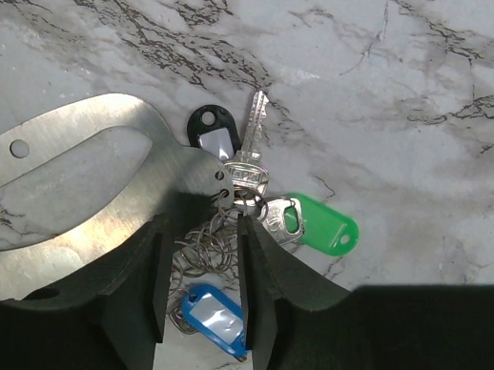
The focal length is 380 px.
Horizontally in the image, the green tag at (x=329, y=232) is, relative to the silver key at (x=249, y=174), to the right.
In image terms, the vertical direction the silver key at (x=249, y=174) must move to reach the green tag at (x=329, y=232) is down.
